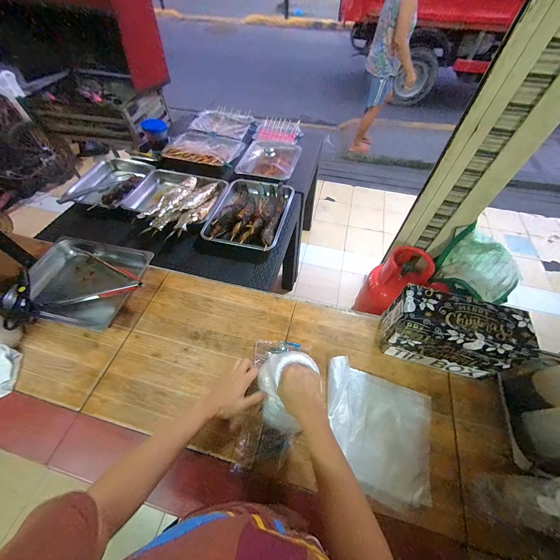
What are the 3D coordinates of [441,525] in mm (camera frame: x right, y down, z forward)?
(308, 469, 465)

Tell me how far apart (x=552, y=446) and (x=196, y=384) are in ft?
2.431

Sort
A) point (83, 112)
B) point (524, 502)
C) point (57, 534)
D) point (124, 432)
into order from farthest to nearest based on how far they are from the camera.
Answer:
point (83, 112)
point (124, 432)
point (524, 502)
point (57, 534)

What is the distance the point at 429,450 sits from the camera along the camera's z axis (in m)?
0.511

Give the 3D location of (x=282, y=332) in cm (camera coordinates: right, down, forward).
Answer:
(0.7, 14.0, 65.0)

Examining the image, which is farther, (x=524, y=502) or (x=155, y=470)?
(x=524, y=502)

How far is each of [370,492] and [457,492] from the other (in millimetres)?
167

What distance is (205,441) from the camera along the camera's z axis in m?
0.510

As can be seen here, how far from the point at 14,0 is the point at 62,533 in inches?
92.20

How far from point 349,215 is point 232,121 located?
1373 mm

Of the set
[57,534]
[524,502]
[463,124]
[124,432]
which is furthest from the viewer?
[463,124]

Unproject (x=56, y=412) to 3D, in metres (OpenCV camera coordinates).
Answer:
(-0.502, 0.297, 0.547)

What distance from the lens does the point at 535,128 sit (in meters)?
0.860

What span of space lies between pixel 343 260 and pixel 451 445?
62.61 inches

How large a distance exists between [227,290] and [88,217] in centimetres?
76.4

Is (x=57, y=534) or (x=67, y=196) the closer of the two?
(x=57, y=534)

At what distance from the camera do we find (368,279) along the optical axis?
1.354 metres

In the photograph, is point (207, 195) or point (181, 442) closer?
point (181, 442)

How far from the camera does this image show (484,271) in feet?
3.811

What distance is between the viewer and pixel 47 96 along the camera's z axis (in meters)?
1.452

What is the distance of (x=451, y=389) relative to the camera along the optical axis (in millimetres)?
585

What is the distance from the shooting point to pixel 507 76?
754 mm

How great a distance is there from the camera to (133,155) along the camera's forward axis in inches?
53.24
